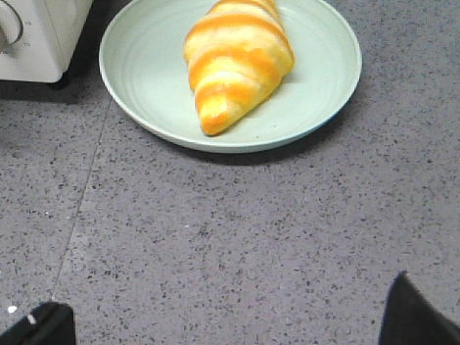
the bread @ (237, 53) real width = 0.08 meters
